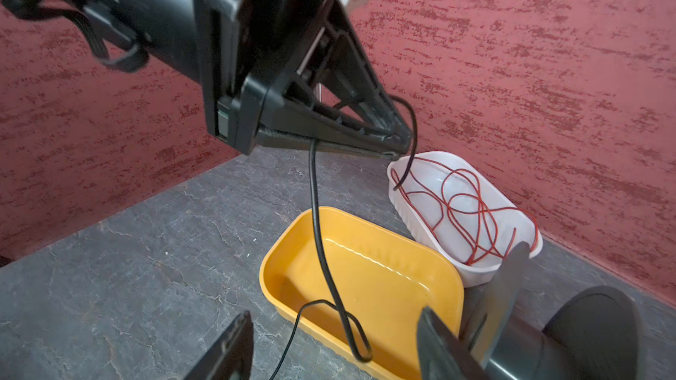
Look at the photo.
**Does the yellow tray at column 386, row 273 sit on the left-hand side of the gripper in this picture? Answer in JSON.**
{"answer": false}

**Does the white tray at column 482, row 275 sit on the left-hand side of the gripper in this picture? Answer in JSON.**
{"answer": false}

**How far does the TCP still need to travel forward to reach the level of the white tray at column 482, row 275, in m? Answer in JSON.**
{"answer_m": 0.190}

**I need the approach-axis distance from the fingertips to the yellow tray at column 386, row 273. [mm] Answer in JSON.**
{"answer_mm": 234}

